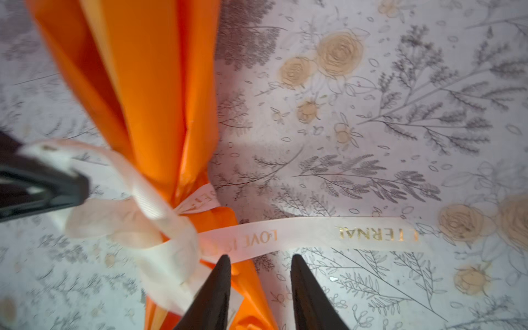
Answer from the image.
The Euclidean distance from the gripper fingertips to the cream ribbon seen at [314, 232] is 9.1 cm.
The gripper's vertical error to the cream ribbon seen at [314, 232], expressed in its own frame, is 4.4 cm down.
